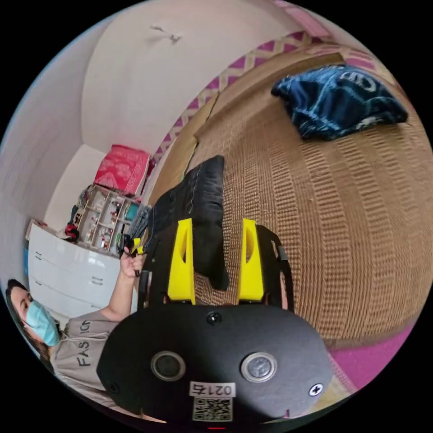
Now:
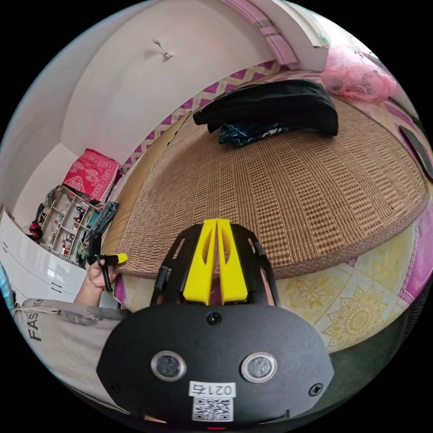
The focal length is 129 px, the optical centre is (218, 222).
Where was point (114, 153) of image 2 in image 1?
[143, 144]
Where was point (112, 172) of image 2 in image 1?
[144, 164]
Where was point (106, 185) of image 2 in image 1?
[139, 178]
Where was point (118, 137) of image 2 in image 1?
[144, 128]
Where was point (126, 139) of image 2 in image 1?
[152, 129]
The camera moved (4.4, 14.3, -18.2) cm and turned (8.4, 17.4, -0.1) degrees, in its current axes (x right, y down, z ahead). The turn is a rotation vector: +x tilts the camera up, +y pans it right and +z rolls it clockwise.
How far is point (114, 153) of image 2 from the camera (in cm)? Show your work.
In image 1: (143, 144)
Lens distortion: too large to triangulate
Estimated depth ≈ 180.7 cm
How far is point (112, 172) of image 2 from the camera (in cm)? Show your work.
In image 1: (144, 164)
Lens distortion: too large to triangulate
Estimated depth ≈ 193.8 cm
